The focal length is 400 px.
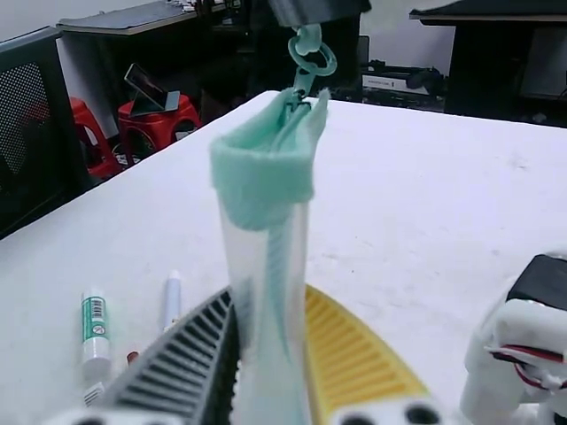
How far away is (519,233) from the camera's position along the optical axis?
15.08 inches

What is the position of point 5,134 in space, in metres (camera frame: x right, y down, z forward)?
(-0.375, -0.103, 0.539)

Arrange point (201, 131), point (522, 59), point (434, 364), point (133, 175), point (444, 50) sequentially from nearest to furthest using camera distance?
point (434, 364)
point (133, 175)
point (201, 131)
point (522, 59)
point (444, 50)

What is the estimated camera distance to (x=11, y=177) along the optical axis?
0.571m

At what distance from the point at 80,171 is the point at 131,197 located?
241mm

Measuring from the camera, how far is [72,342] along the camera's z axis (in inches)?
13.18

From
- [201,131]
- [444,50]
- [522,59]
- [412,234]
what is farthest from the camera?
[444,50]

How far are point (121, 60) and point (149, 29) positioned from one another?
241mm

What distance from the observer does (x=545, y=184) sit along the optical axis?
0.444 m

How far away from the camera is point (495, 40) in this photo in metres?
1.342

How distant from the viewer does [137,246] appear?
431mm

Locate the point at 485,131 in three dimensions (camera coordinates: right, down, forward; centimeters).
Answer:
(28.2, -11.2, 56.4)

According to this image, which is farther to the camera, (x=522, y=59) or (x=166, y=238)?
(x=522, y=59)

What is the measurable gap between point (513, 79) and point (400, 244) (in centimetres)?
130.2

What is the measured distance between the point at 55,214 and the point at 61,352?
23.0 centimetres

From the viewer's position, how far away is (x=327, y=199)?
467 mm

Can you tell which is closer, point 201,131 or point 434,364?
point 434,364

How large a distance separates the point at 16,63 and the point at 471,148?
58.3cm

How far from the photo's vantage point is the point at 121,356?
12.53 inches

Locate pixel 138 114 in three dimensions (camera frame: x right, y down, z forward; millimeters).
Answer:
(-665, -440, 1832)

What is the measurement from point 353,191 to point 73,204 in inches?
13.99

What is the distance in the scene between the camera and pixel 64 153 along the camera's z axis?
2.124ft
